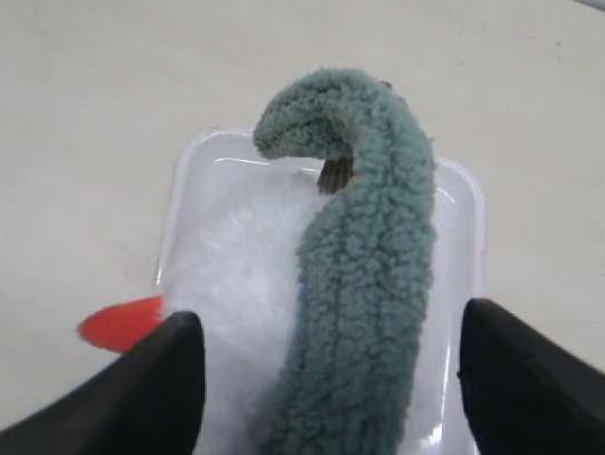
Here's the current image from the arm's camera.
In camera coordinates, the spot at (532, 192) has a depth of 37 cm.
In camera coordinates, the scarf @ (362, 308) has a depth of 13 cm.
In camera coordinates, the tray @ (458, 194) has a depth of 36 cm.
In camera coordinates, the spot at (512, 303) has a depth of 35 cm.
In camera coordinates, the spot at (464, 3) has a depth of 40 cm.
